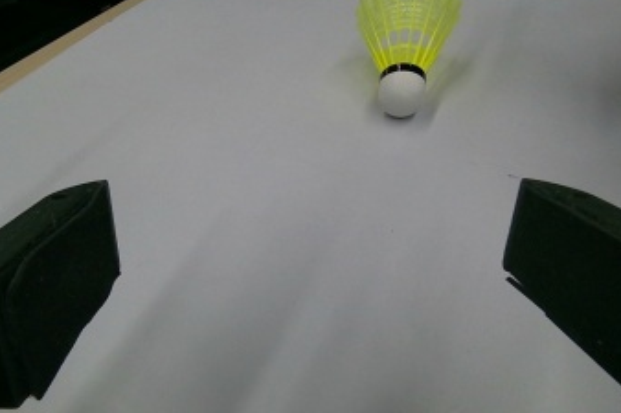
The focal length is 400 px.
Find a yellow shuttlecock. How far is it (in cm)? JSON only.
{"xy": [408, 8], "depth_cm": 23.1}
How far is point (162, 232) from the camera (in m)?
0.198
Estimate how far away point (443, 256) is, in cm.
16.9
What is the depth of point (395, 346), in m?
0.145
